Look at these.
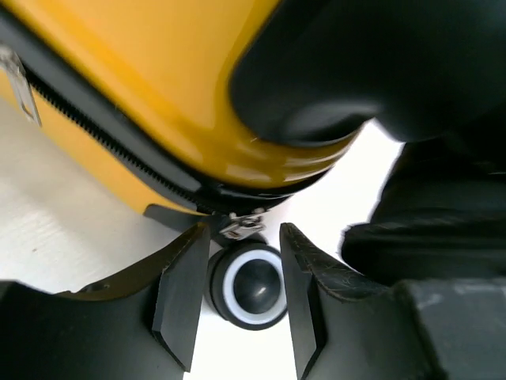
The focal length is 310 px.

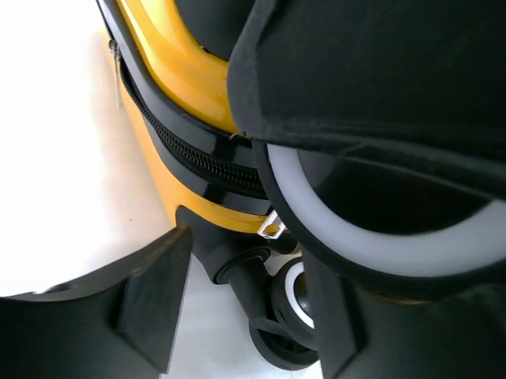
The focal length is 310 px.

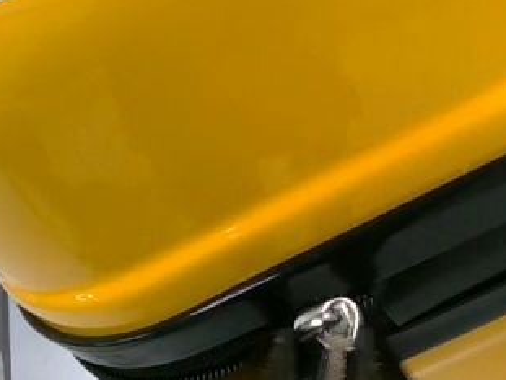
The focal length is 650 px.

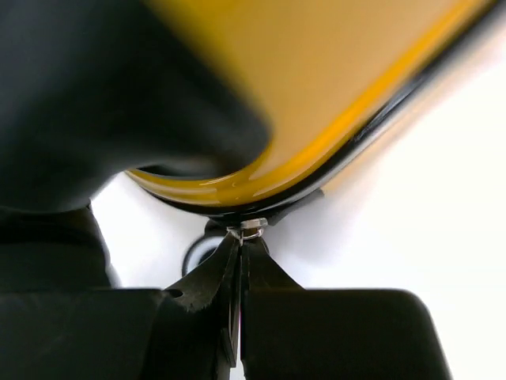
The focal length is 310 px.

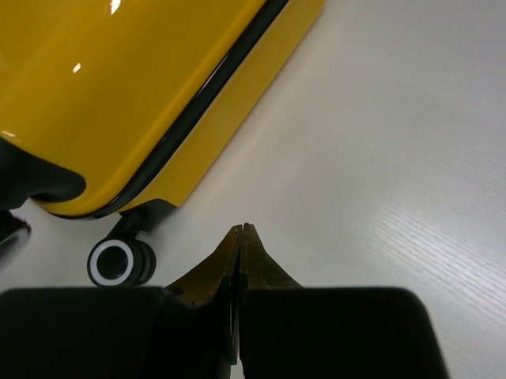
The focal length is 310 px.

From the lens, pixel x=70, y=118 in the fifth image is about 18.5 cm away.
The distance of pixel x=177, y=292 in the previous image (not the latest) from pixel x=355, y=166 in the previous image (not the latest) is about 18.2 cm.
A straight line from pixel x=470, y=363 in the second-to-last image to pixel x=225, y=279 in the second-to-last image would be 19.8 cm long.
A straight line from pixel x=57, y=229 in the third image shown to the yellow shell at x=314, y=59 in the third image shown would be 6.0 cm long.
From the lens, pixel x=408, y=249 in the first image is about 6.7 cm away.
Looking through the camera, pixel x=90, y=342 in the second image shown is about 6.1 cm away.
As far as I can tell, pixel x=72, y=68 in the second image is 33.3 cm from the camera.
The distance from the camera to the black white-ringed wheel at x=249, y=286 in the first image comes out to 20.2 cm.
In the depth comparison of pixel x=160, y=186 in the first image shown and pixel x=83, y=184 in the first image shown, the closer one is pixel x=160, y=186 in the first image shown.
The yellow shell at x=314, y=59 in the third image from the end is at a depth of 11.3 cm.
